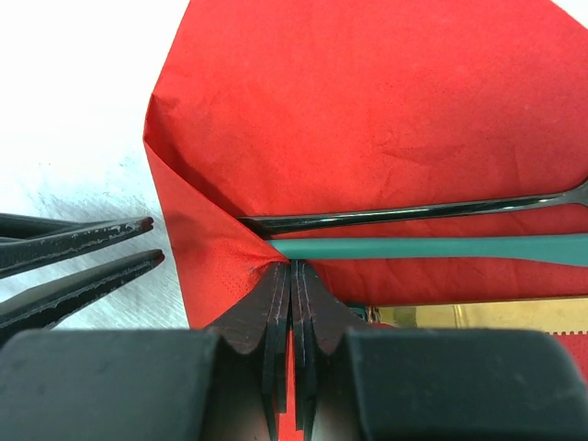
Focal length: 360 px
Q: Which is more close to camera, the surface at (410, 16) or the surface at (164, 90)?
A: the surface at (410, 16)
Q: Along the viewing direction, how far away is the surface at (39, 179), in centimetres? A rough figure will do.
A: roughly 19 centimeters
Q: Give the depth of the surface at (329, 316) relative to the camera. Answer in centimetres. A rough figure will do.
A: roughly 9 centimeters
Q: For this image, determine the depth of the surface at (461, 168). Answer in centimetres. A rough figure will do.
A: roughly 12 centimeters
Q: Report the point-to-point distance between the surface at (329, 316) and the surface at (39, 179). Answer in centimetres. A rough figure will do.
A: roughly 19 centimeters
